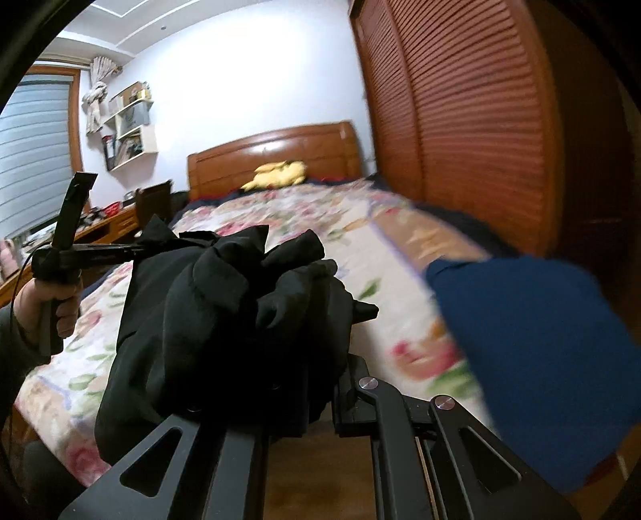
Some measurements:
How far away from the viewer does pixel (341,159) sit?
[A] 1.02 m
[B] 1.75 m
B
If I'm looking through this camera, how far away is pixel (264,178)?
[A] 1.06 m
[B] 1.60 m
[C] 0.47 m
[D] 0.70 m
B
Depth of pixel (339,101) from the viewer?
[A] 1.67 m
[B] 2.88 m
A
